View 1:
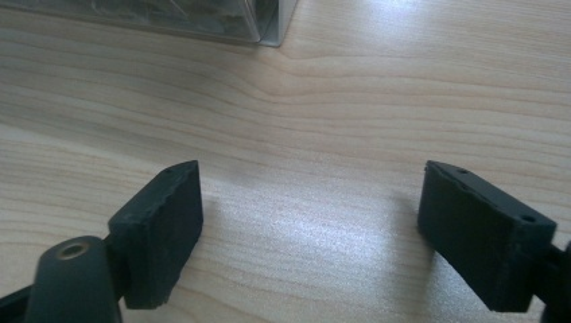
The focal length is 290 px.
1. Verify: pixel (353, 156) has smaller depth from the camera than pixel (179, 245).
nope
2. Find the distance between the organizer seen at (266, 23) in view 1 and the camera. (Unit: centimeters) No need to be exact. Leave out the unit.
13
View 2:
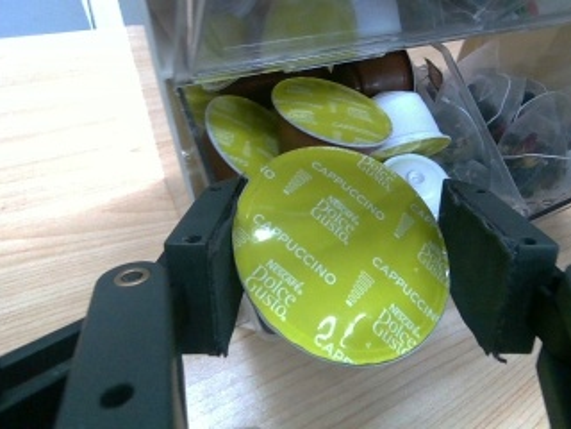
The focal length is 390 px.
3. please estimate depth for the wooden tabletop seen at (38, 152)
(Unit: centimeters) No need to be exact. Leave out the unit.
29
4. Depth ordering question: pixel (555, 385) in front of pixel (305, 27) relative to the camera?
yep
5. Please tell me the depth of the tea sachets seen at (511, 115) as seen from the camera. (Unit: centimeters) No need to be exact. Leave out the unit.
23
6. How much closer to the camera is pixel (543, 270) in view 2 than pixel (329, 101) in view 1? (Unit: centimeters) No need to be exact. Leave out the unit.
7
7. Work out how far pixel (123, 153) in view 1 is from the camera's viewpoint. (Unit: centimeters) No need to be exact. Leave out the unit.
12
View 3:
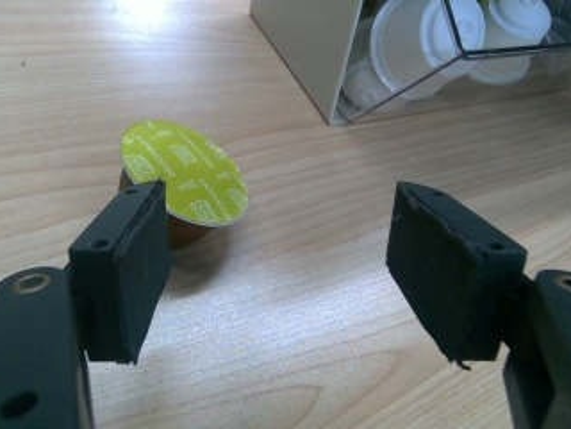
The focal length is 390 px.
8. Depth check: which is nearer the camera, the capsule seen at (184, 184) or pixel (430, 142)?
capsule seen at (184, 184)
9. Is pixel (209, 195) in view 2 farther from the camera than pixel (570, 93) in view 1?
nope
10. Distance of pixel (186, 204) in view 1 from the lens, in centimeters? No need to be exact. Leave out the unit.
8
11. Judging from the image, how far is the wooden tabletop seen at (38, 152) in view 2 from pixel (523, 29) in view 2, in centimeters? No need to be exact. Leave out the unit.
32
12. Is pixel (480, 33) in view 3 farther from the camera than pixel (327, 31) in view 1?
yep
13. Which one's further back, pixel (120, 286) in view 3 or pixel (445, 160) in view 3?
pixel (445, 160) in view 3
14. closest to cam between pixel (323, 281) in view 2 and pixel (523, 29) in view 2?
pixel (323, 281) in view 2
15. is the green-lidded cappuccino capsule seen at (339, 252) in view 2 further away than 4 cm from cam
yep
